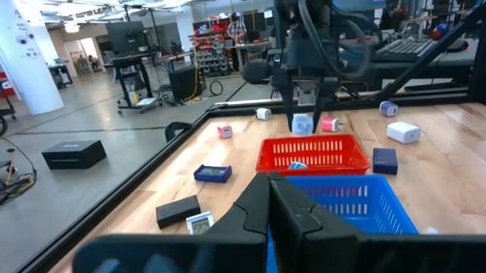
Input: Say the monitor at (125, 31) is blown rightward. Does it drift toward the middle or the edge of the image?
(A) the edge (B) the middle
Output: (B) the middle
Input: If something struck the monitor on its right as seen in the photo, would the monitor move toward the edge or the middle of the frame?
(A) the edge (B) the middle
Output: (A) the edge
